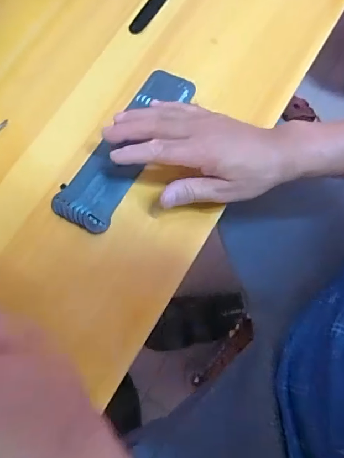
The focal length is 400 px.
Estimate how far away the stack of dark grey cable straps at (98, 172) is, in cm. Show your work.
Edges: (170, 74), (73, 224)
Physical size ≈ 19.1 cm
Size in the image = √((170 - 73)² + (224 - 74)²) = 179 px
Distance = focal length · physical size / size in the image = 400 · 19.1 / 179 = 42.7 cm
